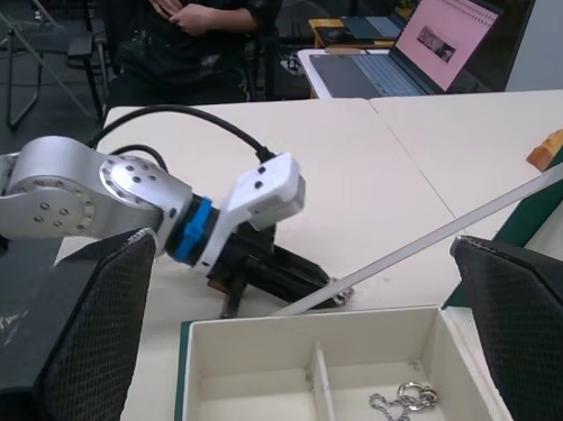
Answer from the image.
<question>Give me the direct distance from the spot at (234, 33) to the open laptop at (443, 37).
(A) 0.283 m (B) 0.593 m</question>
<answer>B</answer>
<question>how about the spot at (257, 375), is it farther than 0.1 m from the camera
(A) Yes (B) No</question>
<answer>A</answer>
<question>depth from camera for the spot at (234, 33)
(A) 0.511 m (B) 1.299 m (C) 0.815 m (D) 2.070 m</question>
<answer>B</answer>
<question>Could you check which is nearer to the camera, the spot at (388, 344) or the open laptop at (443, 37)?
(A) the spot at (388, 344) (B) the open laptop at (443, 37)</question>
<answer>A</answer>
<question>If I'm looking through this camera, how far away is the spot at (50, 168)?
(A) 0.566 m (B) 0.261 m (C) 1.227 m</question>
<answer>B</answer>
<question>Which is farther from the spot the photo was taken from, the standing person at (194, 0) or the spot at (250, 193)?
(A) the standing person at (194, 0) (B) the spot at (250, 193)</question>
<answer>A</answer>
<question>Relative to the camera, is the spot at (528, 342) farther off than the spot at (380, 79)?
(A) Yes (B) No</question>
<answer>B</answer>
